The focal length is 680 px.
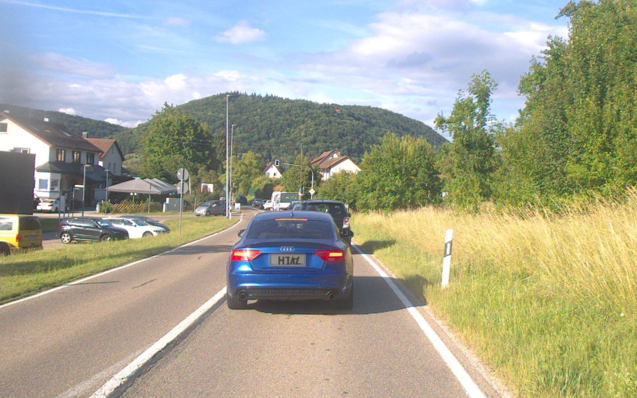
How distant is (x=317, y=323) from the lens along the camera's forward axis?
870 centimetres

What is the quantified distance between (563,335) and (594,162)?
11092mm

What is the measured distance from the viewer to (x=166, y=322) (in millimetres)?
8746

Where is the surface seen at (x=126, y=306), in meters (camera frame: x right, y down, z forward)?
(-2.80, 1.50, 10.08)

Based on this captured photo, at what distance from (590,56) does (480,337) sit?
1374 cm

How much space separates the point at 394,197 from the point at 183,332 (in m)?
44.1

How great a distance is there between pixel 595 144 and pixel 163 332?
12609mm

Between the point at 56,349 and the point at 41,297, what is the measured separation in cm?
465

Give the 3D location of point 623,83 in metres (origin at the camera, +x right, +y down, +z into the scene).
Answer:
(8.74, -3.16, 19.07)

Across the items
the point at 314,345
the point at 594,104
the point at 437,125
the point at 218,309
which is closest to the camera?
the point at 314,345

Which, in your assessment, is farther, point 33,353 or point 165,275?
point 165,275

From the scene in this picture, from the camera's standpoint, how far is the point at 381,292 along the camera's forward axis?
1184 centimetres

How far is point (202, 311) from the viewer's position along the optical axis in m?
9.61

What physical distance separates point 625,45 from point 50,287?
1774 centimetres

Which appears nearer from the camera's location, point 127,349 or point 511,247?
point 127,349

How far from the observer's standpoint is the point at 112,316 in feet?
30.1

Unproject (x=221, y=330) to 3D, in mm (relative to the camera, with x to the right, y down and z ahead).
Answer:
(-1161, 1516, 8260)

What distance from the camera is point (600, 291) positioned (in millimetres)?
8586

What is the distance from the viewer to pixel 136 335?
25.7ft

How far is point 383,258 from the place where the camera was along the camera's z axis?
18321mm

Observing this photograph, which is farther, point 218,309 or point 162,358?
point 218,309

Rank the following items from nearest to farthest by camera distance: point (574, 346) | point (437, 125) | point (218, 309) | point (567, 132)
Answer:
point (574, 346)
point (218, 309)
point (567, 132)
point (437, 125)

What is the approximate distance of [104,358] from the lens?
22.6 ft
